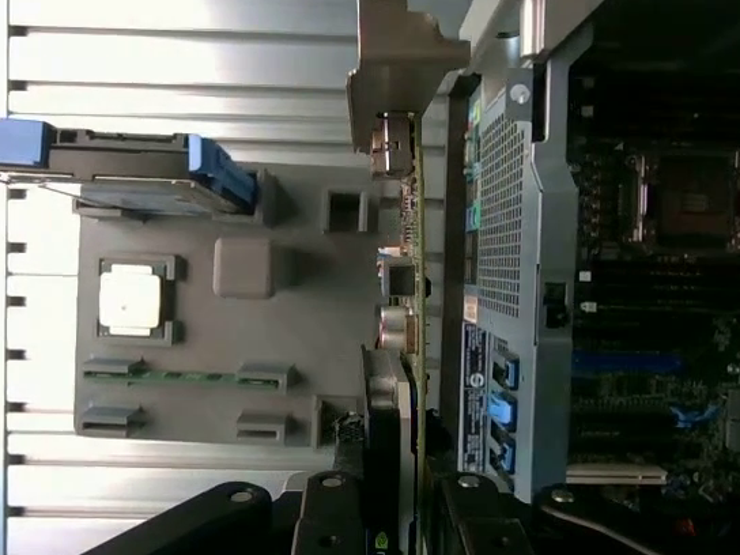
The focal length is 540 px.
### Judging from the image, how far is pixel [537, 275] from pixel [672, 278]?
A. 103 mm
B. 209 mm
B

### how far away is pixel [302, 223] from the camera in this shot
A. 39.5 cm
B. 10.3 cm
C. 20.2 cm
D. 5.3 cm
A

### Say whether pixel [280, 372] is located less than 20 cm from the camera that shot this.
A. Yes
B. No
B

